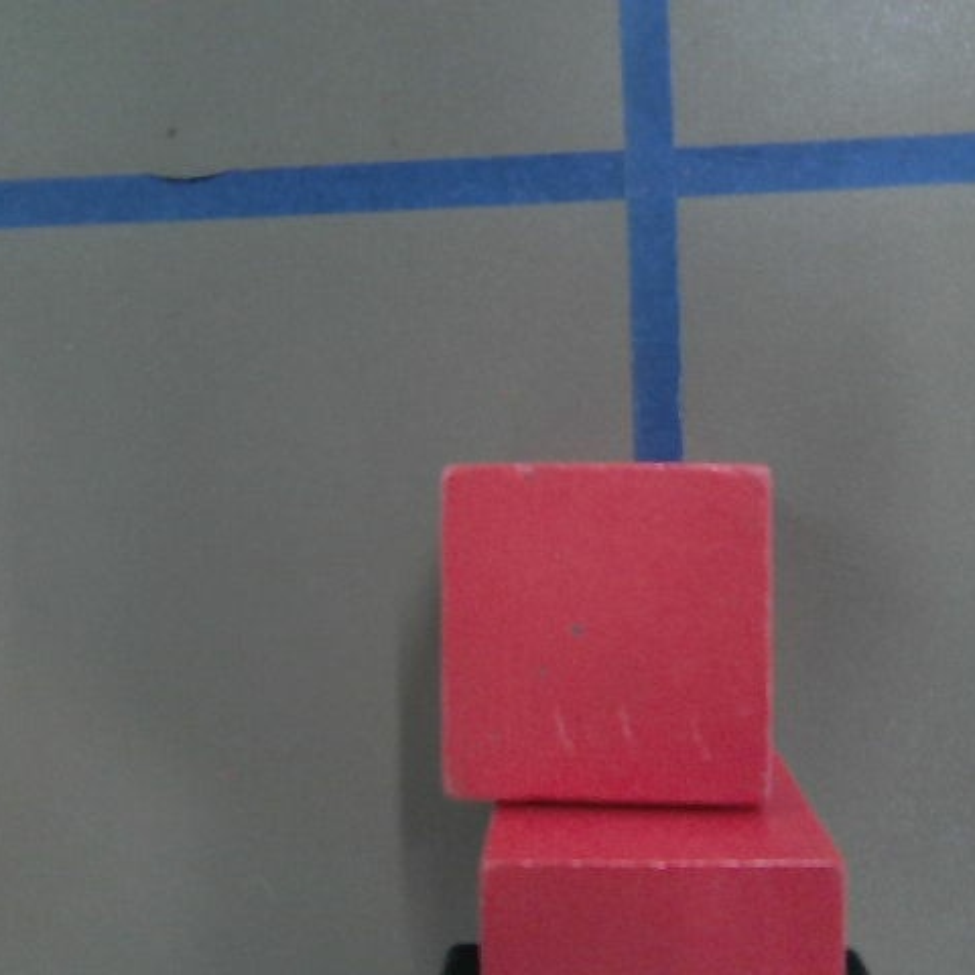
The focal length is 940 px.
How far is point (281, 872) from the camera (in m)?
0.20
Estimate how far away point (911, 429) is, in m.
0.19
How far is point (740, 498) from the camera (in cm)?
14.2
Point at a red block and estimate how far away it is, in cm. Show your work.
Pixel: (659, 894)
Edges: (482, 868), (843, 868)
Size in pixels = 843 - 482 = 361 px
Real size ≈ 4.8 cm
Depth = focal length · real size / size in pixels = 940 · 4.8 / 361 = 12.5 cm
